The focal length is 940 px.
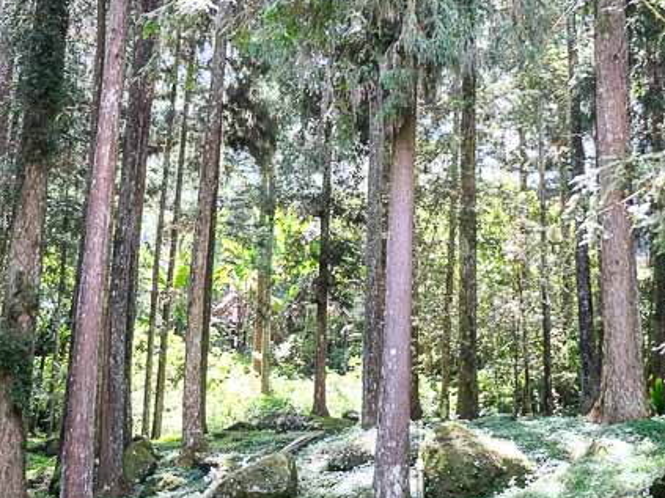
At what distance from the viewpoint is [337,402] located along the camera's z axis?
28658 mm

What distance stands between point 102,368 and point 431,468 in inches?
277

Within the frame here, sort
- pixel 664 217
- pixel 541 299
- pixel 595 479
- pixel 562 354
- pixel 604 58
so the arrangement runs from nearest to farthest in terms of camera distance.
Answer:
pixel 664 217 → pixel 595 479 → pixel 604 58 → pixel 541 299 → pixel 562 354

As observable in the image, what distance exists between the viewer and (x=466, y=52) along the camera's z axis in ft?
37.3

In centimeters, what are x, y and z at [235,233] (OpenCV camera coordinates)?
(-273, -44, 2644)

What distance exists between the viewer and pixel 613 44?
14.2m

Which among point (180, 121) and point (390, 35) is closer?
point (390, 35)

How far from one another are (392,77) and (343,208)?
10.1m

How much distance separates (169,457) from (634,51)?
12.1 metres

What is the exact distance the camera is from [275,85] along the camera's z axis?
14205 millimetres

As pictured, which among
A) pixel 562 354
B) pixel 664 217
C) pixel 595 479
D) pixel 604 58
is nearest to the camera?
pixel 664 217

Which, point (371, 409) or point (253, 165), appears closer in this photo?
point (371, 409)

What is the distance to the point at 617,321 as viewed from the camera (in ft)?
44.5

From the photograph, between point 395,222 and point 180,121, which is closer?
point 395,222

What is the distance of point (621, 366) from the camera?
13.9m

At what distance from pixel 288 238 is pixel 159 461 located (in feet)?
34.6

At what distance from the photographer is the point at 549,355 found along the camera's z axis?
21663 mm

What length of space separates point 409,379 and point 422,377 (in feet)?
63.4

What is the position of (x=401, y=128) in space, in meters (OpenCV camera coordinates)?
(0.86, -1.50, 11.64)

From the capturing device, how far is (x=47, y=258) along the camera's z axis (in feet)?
90.9

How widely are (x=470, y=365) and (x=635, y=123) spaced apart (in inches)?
239

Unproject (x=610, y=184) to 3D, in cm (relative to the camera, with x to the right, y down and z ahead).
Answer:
(146, -34, 490)

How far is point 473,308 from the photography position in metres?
18.5
